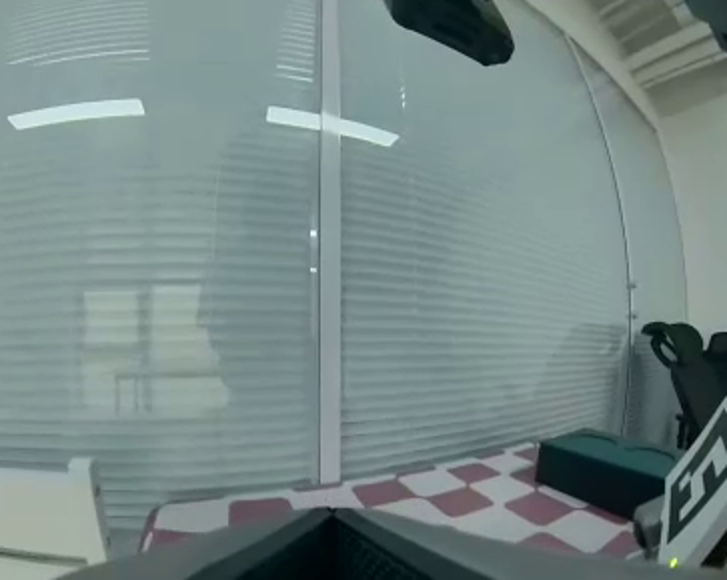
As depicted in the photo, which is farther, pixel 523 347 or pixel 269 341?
pixel 523 347

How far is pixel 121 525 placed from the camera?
0.874 feet

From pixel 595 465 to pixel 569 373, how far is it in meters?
0.453

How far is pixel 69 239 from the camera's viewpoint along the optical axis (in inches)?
12.08

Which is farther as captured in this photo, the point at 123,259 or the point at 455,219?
the point at 455,219

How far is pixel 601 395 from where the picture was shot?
0.790 m

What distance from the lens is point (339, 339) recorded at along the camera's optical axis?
17.55 inches

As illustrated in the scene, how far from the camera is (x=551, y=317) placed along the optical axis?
2.242 feet

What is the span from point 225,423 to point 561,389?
0.783 m

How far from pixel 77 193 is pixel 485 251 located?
698 millimetres

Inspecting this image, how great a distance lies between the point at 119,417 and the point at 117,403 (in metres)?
0.020

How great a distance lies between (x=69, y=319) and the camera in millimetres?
294

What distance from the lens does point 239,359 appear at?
38.5 cm

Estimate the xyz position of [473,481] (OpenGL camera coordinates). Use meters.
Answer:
(0.174, -0.277, -0.384)

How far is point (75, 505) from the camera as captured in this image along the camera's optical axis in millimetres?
171

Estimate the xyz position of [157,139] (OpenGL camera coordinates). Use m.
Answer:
(-0.288, 0.235, -0.374)

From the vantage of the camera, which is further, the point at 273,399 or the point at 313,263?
the point at 313,263

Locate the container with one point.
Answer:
[605, 471]
